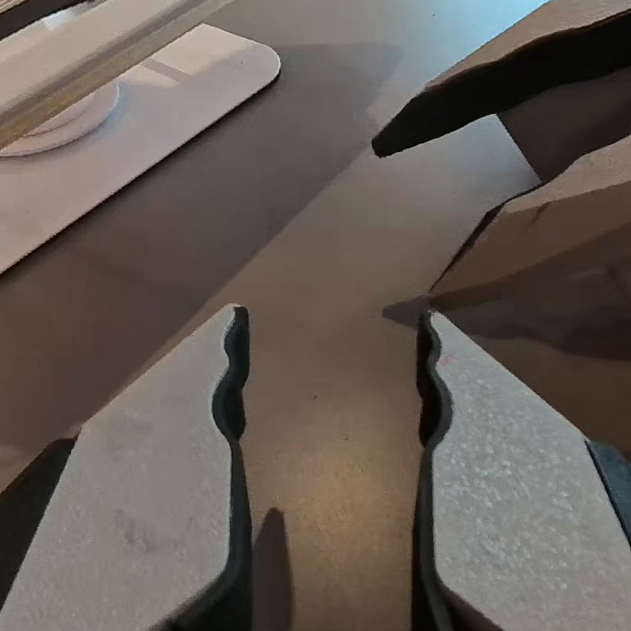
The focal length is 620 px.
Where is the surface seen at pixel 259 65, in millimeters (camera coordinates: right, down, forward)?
(-29, -132, 350)

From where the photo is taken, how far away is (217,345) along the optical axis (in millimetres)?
116

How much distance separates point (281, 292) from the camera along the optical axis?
24.2cm

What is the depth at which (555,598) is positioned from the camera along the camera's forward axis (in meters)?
0.066

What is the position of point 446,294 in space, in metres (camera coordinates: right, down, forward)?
(0.031, -0.004, 0.144)

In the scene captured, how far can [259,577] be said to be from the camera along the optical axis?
6.66 inches

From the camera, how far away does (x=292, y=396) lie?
21.0cm

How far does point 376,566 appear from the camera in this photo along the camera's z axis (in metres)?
0.169

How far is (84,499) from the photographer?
8.2 centimetres

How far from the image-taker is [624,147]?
13.3 cm

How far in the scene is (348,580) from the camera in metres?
0.166
